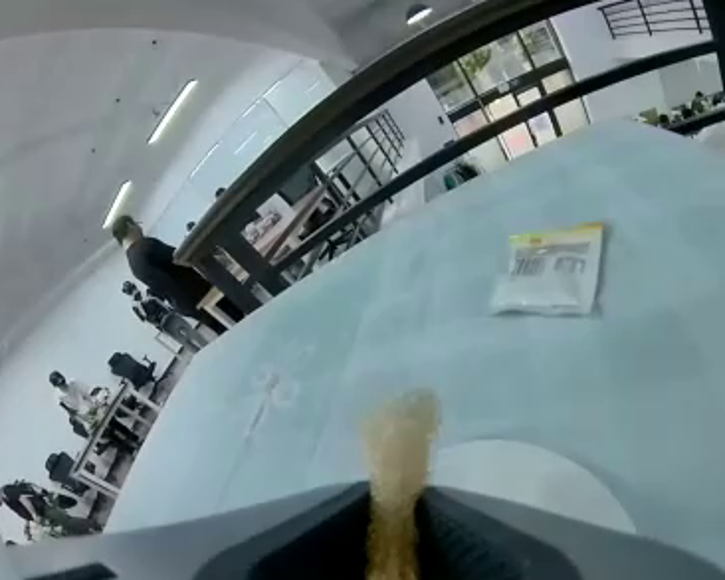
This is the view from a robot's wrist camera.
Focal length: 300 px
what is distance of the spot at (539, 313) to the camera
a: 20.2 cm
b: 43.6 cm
a: 20.2 cm
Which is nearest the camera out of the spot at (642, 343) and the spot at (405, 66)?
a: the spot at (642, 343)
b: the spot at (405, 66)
a: the spot at (642, 343)
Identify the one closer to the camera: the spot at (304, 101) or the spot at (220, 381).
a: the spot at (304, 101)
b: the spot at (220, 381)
b: the spot at (220, 381)
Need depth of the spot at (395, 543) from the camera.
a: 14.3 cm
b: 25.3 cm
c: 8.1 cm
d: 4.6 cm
c: 8.1 cm
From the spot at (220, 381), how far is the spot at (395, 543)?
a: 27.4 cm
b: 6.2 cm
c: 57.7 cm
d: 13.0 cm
c: 57.7 cm
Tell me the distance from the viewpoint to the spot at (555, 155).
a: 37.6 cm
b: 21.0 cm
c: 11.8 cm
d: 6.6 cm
a: 37.6 cm
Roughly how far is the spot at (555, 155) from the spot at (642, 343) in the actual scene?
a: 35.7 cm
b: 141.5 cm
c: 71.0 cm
a: 35.7 cm
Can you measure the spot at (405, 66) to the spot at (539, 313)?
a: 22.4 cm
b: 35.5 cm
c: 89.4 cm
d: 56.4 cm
d: 56.4 cm
